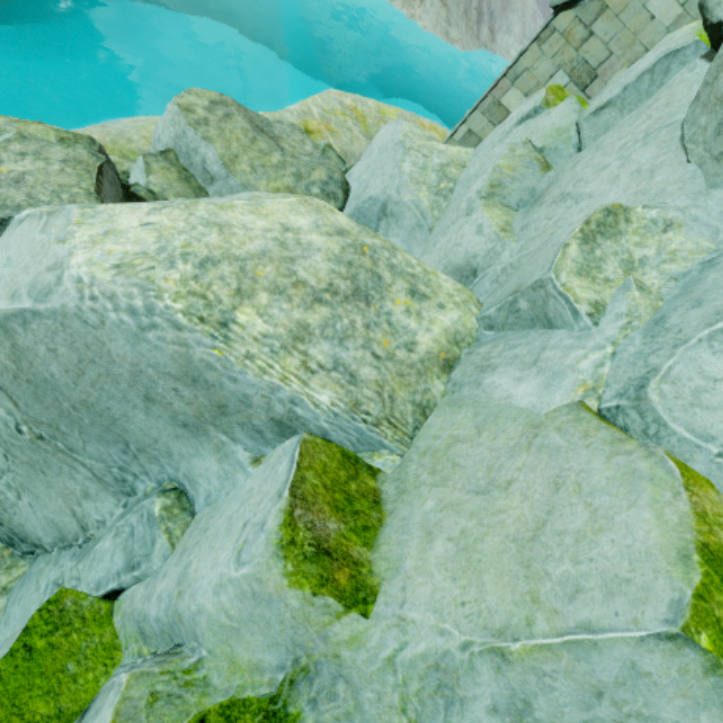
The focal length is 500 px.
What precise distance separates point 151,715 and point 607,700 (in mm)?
1977

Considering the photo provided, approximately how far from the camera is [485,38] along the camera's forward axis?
3532 cm

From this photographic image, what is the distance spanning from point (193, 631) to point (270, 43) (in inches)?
1195

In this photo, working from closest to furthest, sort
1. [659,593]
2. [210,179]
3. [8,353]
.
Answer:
1. [659,593]
2. [8,353]
3. [210,179]

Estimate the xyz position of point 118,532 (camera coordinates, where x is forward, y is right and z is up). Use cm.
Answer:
(382, -170, -118)

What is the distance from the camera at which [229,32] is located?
2002 cm

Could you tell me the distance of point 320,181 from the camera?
30.7 feet

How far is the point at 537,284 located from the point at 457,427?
1023mm

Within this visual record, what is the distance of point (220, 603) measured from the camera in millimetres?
2579

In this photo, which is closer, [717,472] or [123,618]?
[717,472]

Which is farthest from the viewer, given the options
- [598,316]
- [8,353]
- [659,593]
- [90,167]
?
[90,167]

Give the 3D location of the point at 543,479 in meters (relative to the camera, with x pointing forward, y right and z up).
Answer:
(2.24, 0.82, -0.52)

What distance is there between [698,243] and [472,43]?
38.4 meters

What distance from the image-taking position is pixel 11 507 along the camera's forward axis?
5.07m

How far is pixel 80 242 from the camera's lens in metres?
2.88

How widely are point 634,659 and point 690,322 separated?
163 centimetres

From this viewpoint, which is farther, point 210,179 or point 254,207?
point 210,179

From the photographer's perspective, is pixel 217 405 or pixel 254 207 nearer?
pixel 217 405

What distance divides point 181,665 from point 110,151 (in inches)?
516

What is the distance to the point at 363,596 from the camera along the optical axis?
2.32 m

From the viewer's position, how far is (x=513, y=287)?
3383 millimetres

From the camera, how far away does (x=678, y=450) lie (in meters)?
2.28

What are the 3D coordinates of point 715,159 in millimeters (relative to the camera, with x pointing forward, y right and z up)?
(3590, 2778, 1588)
